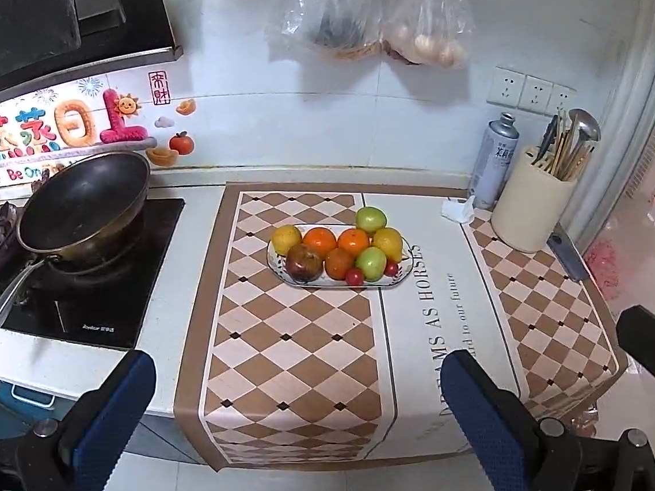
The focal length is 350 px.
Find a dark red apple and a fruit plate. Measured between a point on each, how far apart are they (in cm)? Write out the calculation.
Dark red apple: pixel (304, 260), depth ≈ 59.3 cm
Fruit plate: pixel (395, 282), depth ≈ 60.5 cm
Offset across the image ≈ 16.6 cm
Depth offset = 60.5 − 59.3 = 1.2 cm
Distance = √(offset across the image² + depth offset²) = √(16.6² + 1.2²) = 16.6 cm
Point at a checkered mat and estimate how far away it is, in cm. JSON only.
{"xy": [288, 360], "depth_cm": 53.1}
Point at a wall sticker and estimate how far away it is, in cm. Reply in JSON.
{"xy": [64, 135], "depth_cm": 73.2}
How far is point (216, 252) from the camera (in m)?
0.690
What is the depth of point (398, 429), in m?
0.494
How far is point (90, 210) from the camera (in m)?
0.687
